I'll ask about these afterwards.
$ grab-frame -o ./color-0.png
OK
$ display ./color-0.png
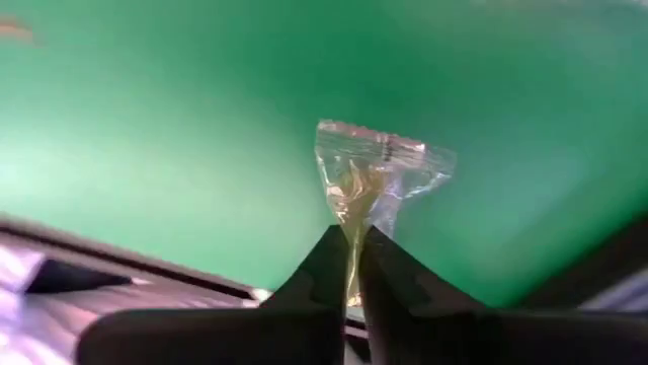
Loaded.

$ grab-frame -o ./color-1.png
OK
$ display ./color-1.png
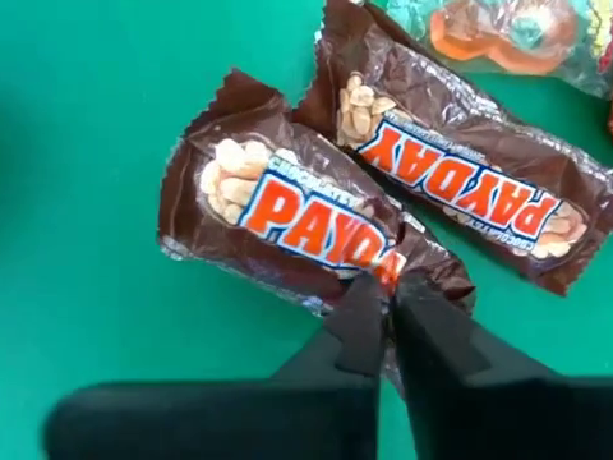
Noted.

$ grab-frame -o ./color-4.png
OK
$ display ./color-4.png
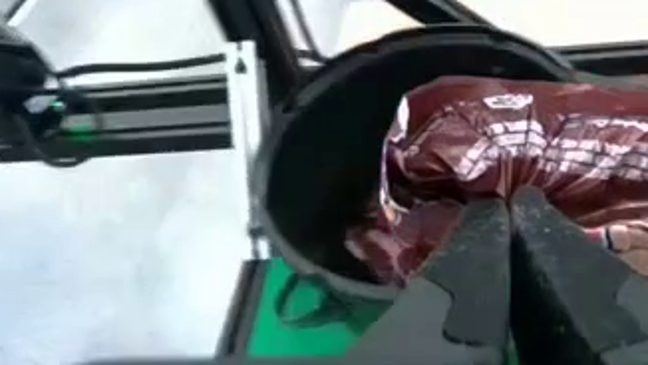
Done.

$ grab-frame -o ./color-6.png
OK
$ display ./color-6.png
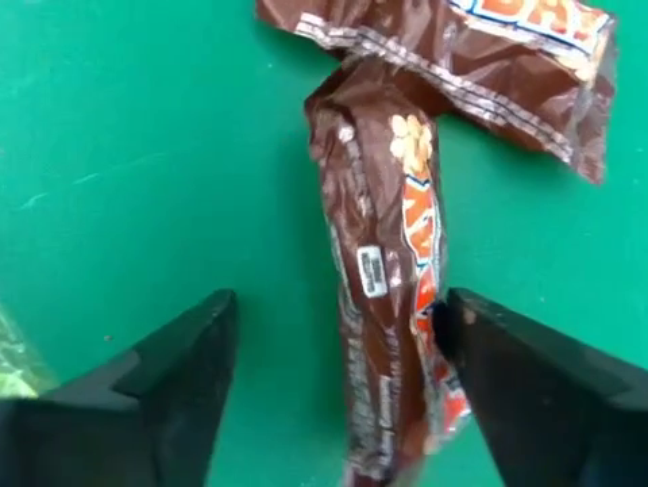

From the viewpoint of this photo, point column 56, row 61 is 0.098 m away.
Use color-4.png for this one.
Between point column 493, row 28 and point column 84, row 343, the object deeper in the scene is point column 84, row 343.
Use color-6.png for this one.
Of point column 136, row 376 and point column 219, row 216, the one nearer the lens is point column 136, row 376.
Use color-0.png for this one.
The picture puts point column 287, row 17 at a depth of 0.079 m.
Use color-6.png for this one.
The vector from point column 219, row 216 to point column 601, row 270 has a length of 0.105 m.
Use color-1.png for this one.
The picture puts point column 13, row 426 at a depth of 0.120 m.
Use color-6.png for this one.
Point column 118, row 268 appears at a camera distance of 0.103 m.
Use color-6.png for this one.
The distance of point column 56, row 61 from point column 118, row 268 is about 0.050 m.
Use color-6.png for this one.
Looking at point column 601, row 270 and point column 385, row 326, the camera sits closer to point column 385, row 326.
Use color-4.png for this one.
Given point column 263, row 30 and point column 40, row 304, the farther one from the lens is point column 40, row 304.
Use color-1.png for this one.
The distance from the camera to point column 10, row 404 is 0.120 m.
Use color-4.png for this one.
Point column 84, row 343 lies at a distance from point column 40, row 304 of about 0.187 m.
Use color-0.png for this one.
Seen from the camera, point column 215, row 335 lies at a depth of 0.034 m.
